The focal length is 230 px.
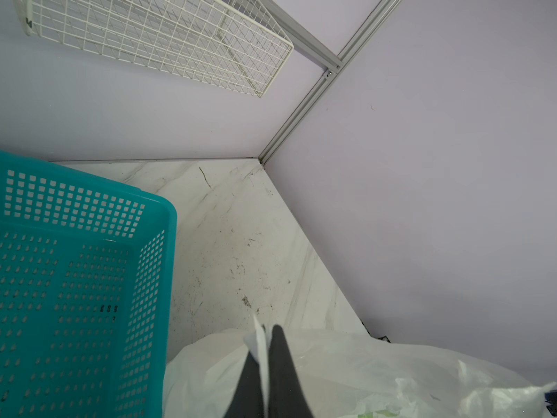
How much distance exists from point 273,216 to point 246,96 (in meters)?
0.338

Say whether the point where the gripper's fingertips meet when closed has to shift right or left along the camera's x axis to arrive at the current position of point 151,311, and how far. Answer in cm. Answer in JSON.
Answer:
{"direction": "left", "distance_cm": 17.1}

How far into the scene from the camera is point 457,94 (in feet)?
1.906

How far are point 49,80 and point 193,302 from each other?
40.2 cm

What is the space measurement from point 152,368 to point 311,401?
20.5cm

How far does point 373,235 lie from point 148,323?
65.0cm

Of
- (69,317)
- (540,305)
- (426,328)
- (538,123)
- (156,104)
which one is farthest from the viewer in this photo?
(426,328)

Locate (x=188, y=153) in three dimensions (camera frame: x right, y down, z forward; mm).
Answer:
(-257, -147, 655)

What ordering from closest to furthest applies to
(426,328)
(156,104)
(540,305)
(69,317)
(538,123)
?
1. (69,317)
2. (156,104)
3. (538,123)
4. (540,305)
5. (426,328)

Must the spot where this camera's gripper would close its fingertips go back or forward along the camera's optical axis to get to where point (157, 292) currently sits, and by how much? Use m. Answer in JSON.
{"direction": "forward", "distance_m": 0.234}

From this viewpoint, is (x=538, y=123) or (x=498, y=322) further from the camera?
(x=498, y=322)

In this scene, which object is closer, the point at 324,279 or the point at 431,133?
the point at 431,133

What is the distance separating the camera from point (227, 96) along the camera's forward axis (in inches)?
22.41

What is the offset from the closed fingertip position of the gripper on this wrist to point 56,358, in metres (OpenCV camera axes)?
(-0.280, 0.130, 0.198)

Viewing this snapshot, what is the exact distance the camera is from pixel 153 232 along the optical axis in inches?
15.89

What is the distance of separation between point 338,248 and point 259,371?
792 mm

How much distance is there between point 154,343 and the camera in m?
0.289

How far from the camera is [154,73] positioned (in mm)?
418

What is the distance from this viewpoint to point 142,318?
1.083 ft

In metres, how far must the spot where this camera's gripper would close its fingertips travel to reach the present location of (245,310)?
0.450

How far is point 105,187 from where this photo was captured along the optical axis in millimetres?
349

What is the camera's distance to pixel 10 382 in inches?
10.27

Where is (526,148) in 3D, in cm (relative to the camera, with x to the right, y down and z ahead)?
(54.3, -12.5, 53.2)

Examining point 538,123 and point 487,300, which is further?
point 487,300

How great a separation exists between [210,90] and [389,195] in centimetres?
55.8

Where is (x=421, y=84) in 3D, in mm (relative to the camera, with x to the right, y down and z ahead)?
(369, -302, 617)

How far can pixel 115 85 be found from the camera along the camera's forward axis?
393 millimetres
